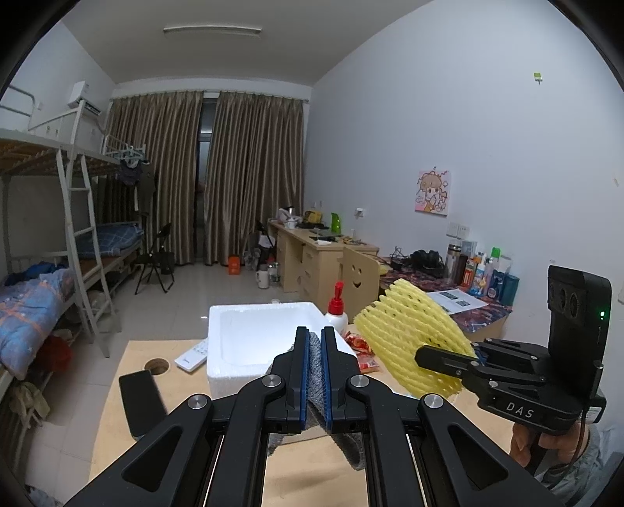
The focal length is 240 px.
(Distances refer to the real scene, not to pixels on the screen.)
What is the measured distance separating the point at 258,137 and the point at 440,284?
3.256 meters

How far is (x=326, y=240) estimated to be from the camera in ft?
6.734

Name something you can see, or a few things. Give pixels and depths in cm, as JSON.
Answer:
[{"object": "open white foam box", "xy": [254, 343], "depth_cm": 39.1}, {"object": "black phone", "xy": [140, 402], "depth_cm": 28.7}, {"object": "grey sock", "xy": [315, 374], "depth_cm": 9.5}, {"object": "remote", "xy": [191, 357], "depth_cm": 42.8}]

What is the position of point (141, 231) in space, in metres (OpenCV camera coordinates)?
(-2.401, -0.552, 2.695)

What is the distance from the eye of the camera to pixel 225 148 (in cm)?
302.2

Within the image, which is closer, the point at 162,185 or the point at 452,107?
the point at 452,107

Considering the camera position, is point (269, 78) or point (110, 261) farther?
point (269, 78)

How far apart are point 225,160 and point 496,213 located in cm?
334.4

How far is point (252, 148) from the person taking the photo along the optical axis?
317.6 centimetres

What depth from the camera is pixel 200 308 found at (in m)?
2.139

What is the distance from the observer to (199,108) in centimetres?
266.7

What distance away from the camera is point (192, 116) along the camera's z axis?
104.91 inches

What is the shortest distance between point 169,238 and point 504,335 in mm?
3909

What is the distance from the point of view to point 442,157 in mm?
1280

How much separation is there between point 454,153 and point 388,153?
0.690m

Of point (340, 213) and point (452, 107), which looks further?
point (340, 213)

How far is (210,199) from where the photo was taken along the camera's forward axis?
3.169 meters

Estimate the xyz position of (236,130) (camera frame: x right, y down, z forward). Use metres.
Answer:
(-1.135, -2.071, 2.976)
